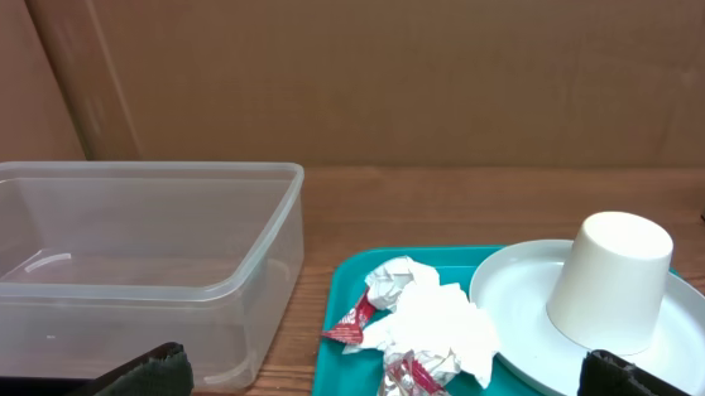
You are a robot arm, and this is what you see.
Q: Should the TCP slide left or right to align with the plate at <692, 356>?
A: right
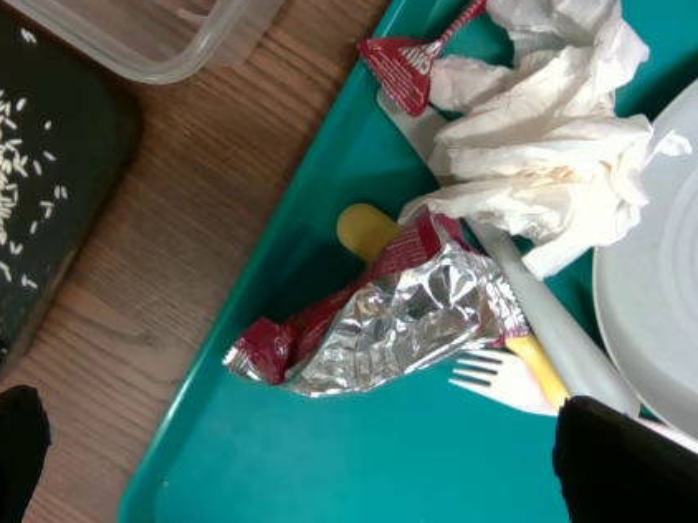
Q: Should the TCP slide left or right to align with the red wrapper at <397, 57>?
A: right
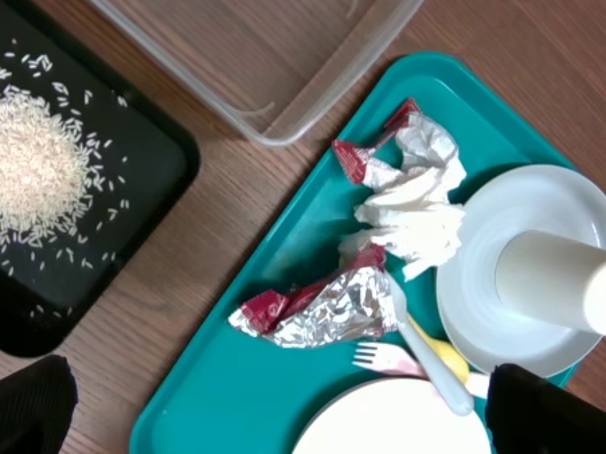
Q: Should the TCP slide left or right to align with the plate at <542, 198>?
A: right
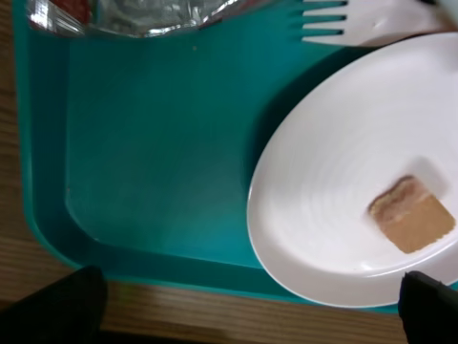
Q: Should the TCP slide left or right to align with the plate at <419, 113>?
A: right
